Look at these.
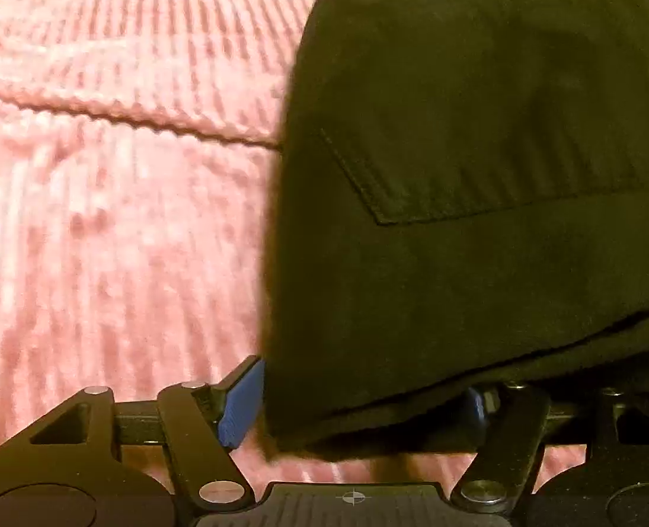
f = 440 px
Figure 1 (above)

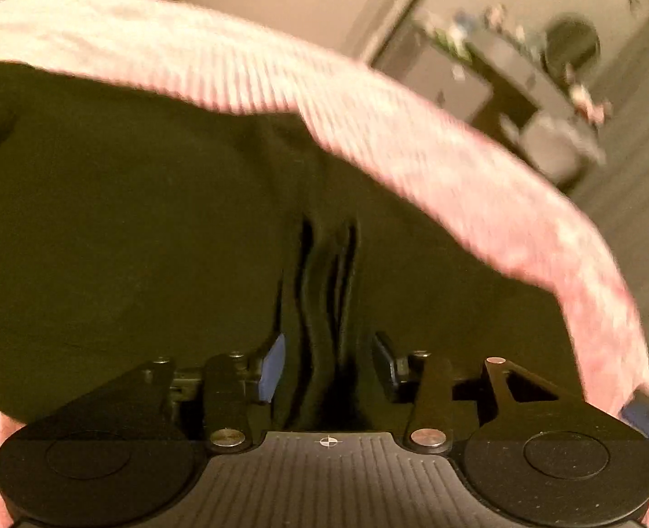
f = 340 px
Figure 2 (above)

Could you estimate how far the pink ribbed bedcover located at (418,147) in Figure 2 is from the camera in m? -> About 0.418 metres from the camera.
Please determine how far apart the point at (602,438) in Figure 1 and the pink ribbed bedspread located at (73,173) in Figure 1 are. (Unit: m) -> roughly 0.241 metres
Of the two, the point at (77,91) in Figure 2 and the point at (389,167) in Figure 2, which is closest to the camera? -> the point at (77,91) in Figure 2
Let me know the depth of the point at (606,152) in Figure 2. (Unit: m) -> About 1.366 metres.
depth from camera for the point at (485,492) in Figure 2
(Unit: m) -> Around 0.044 metres.
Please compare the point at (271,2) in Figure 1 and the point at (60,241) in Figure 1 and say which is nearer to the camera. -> The point at (60,241) in Figure 1 is closer.
